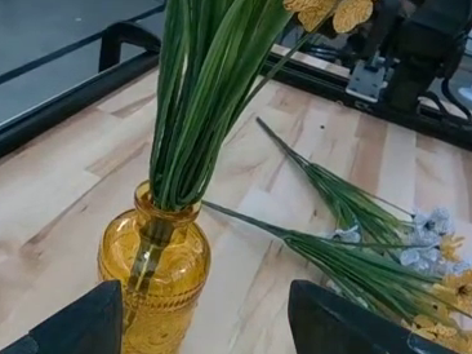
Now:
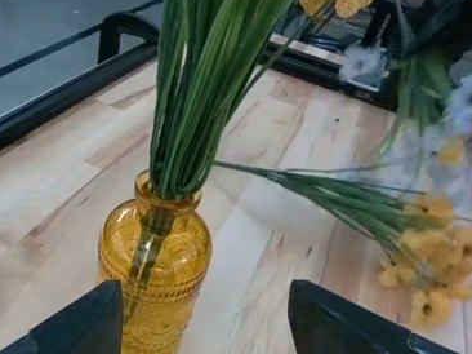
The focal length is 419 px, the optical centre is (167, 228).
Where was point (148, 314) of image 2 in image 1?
[147, 324]
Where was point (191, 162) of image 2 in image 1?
[191, 173]
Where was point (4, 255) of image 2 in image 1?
[4, 263]
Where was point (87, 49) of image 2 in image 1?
[88, 57]
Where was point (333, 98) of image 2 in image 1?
[332, 109]
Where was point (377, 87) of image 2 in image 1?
[375, 97]
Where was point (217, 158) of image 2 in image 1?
[216, 169]
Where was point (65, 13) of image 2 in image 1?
[66, 21]
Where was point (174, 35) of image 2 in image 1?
[175, 49]
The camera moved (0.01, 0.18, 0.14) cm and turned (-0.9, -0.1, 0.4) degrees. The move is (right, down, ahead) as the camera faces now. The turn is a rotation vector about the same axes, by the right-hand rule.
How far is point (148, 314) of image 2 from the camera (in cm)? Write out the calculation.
Match in image 1: (147, 324)
Lens distortion: small
With the camera's turn undone = (147, 324) rotated by (0.9, 0.1, -0.4) degrees = (148, 317)
Shift in y = 317 - 314 = 3 px, too small to triangulate
Estimated depth ≈ 23.3 cm
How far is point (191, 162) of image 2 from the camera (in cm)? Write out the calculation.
Match in image 1: (191, 173)
Lens distortion: small
With the camera's turn undone = (191, 173) rotated by (0.9, 0.1, -0.4) degrees = (191, 166)
Shift in y = 166 - 162 = 4 px, too small to triangulate
Estimated depth ≈ 17.9 cm
